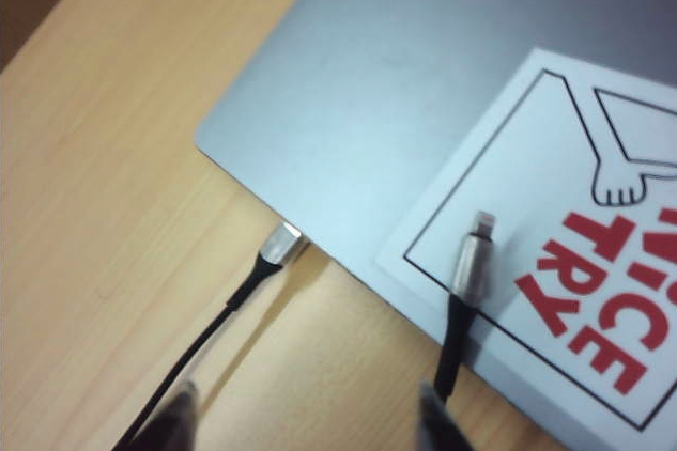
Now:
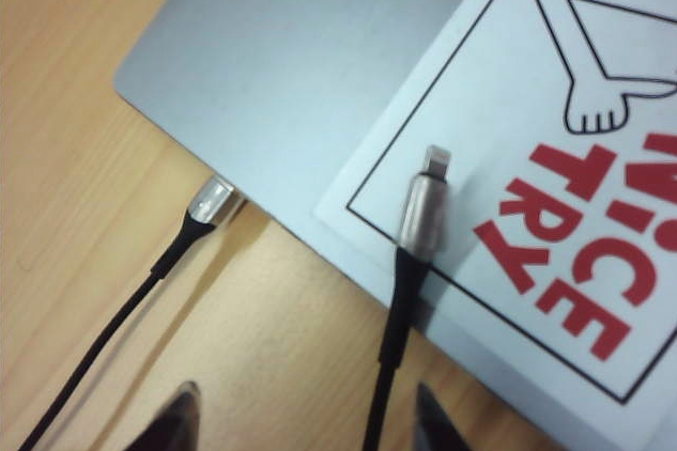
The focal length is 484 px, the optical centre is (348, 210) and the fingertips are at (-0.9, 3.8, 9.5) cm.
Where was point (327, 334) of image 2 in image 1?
[381, 365]
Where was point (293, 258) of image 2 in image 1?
[351, 296]
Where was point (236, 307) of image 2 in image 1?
[300, 337]
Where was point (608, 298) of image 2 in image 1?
[628, 343]
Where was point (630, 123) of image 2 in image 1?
[647, 198]
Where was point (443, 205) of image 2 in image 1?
[489, 260]
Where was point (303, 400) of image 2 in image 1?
[359, 422]
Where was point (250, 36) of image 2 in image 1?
[317, 106]
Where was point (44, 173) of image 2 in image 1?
[122, 212]
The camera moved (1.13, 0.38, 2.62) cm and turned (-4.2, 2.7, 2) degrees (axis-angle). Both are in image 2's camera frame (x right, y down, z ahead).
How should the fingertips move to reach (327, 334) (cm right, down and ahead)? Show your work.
In image 1: (381, 365)
Lens distortion: small
Corrected for the turn = (381, 365) rotated by (4.2, -2.7, -2) degrees = (362, 326)
Shift in x = 362 − 327 = 35 px
Pixels from centre = 362 − 348 = 14 px
Depth = (focal length × move right − pixels from centre × move ahead) ÷ shift = (484 × 1.13 − 14 × 2.62) ÷ 35 = (546.92 − 36.68) ÷ 35 = 510.24 ÷ 35 = 14.6 cm
Right of the camera = (x − centre x) × depth ÷ focal length = (327 − 348) × 14.6 ÷ 484 = -0.6 cm
Down from the camera = (y − centre y) × depth ÷ focal length = (334 − 210) × 14.6 ÷ 484 = 3.7 cm
Offset = (right, down, depth) − fingertips = (-0.6, 3.7, 14.6) − (-0.9, 3.8, 9.5) = (0.3, -0.1, 5.1) cm
Between the fingers? no
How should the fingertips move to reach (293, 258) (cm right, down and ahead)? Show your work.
In image 1: (351, 296)
Lens distortion: small
Corrected for the turn = (351, 296) rotated by (4.2, -2.7, -2) degrees = (331, 260)
Shift in x = 331 − 293 = 38 px
Pixels from centre = 331 − 348 = -17 px
Depth = (focal length × move right − pixels from centre × move ahead) ÷ shift = (484 × 1.13 − (-17) × 2.62) ÷ 38 = (546.92 − (-44.54)) ÷ 38 = 591.46 ÷ 38 = 15.6 cm
Right of the camera = (x − centre x) × depth ÷ focal length = (293 − 348) × 15.6 ÷ 484 = -1.8 cm
Down from the camera = (y − centre y) × depth ÷ focal length = (258 − 210) × 15.6 ÷ 484 = 1.5 cm
Offset = (right, down, depth) − fingertips = (-1.8, 1.5, 15.6) − (-0.9, 3.8, 9.5) = (-0.9, -2.3, 6.1) cm
Between the fingers? no
